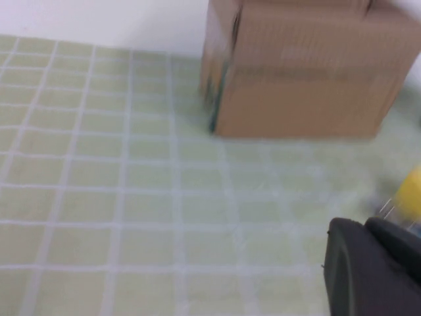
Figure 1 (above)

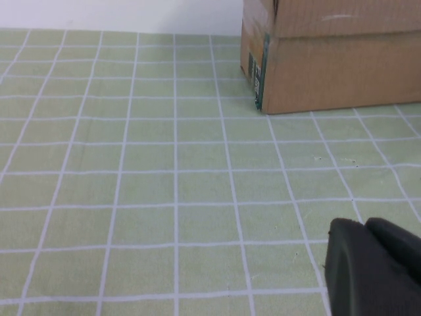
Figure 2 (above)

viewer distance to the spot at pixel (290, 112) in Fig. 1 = 42cm
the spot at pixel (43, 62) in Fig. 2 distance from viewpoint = 49cm
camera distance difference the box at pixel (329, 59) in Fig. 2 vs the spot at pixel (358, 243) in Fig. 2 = 29cm
